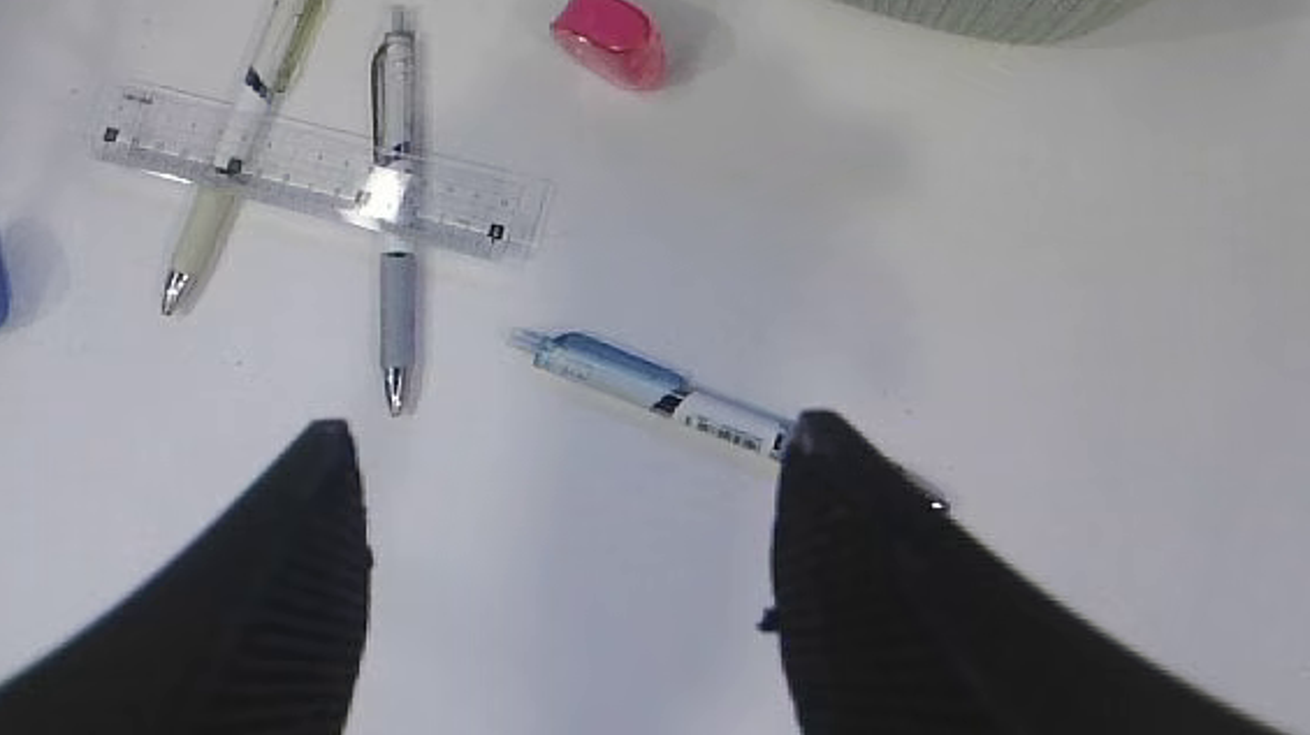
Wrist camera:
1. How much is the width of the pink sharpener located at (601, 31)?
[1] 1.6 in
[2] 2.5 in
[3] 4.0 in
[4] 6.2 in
1
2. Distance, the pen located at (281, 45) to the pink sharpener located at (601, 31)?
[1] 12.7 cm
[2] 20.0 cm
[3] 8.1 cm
1
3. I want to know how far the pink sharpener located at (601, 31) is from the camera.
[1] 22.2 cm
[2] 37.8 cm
2
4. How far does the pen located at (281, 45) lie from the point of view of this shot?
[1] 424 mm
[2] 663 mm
1
